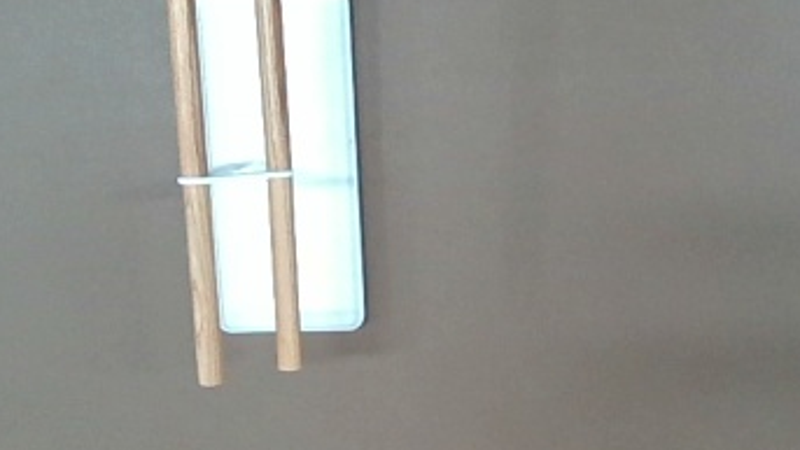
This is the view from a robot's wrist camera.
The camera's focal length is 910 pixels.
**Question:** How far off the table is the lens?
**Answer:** 63.5 cm

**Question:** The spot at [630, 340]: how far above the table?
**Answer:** 0.0 cm

